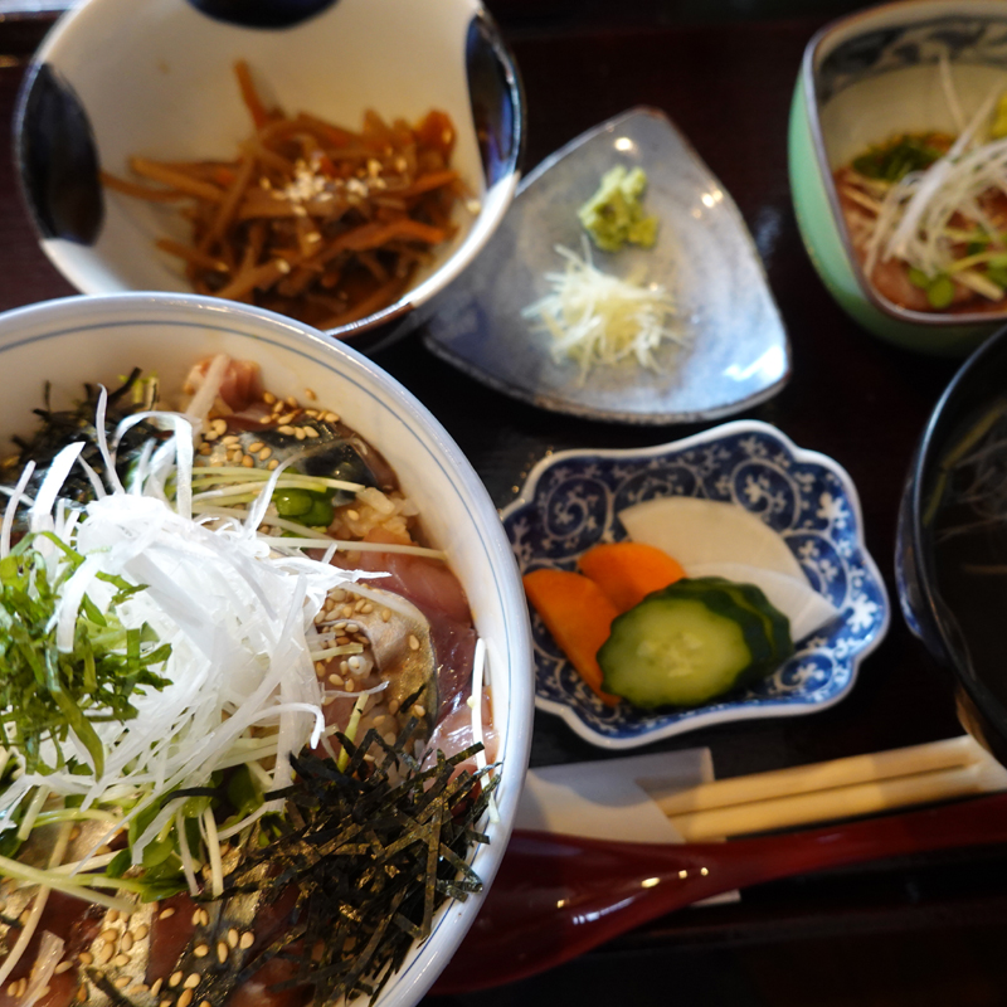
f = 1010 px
Give me the depth of the paper chopstick wrapper at pixel column 616, row 799. [m] Leave out the unit.
0.233

Tell me the distance between the blue and white floral plate at pixel column 709, row 475 and the shredded daikon garnish at pixel column 959, row 202. [m] Leave out the unit.
0.119

What distance separates the shredded daikon radish at pixel column 602, row 316 from the red lacquer spoon at pixel column 662, row 880? [m] Leave out the unit.
0.148

